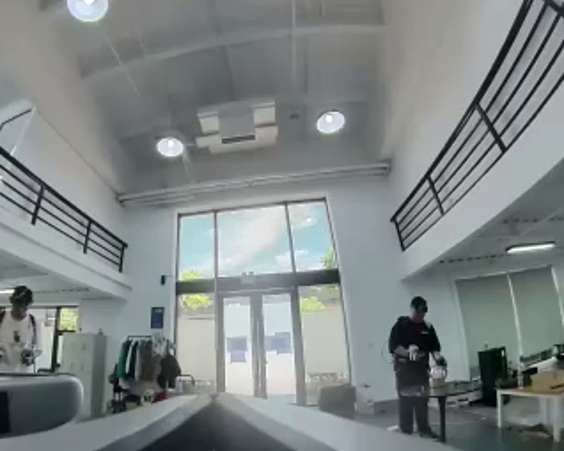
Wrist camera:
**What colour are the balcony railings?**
The balcony railings are black.

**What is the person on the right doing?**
The person on the right seems to be handling something next to a table.

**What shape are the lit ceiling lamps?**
The lit ceiling lamps look round.

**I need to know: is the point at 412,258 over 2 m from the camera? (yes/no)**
Yes.

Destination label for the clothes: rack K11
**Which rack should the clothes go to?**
The clothes should go to rack K11.

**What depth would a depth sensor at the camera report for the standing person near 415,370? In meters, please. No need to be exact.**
2.5 m, roughly.

